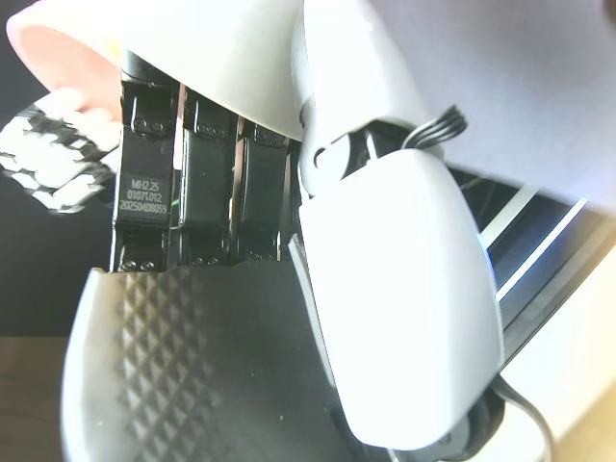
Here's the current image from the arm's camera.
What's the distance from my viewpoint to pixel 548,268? The estimated depth of pixel 548,268 from the camera is 45.5 centimetres.
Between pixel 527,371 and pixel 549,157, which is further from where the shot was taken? Between pixel 549,157 and pixel 527,371, the more distant from the lens is pixel 527,371.
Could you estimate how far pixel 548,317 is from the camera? Relative to the camera, pixel 548,317 sits at a depth of 42.8 centimetres.
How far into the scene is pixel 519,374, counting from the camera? From the lens, pixel 519,374 is about 43.1 centimetres away.
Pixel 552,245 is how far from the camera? The depth of pixel 552,245 is 46.6 centimetres.
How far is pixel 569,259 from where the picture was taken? Measured from the camera, pixel 569,259 is 44.0 centimetres away.
